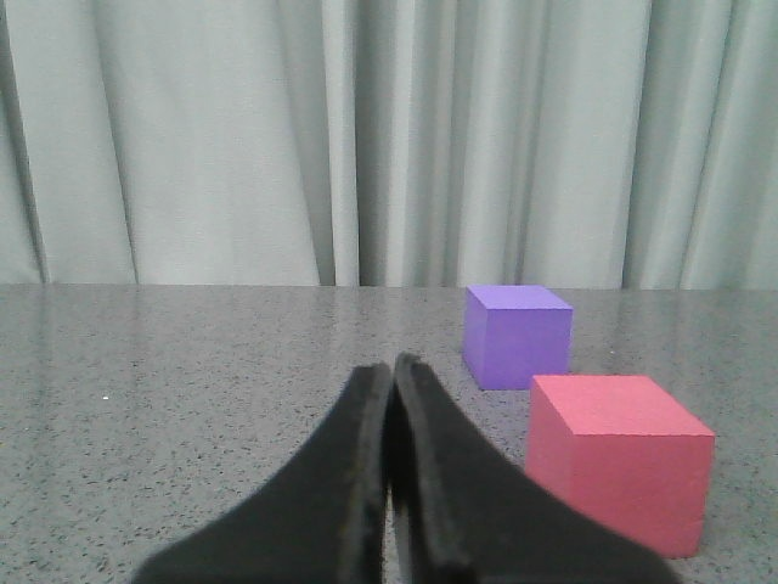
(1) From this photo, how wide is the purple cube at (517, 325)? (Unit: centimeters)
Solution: About 7.8 cm.
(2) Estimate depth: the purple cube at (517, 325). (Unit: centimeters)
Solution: Depth: 40.8 cm.
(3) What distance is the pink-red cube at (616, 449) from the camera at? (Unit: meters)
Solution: Roughly 0.245 m.
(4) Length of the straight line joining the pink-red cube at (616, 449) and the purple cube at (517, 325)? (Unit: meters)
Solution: Estimated: 0.167 m.
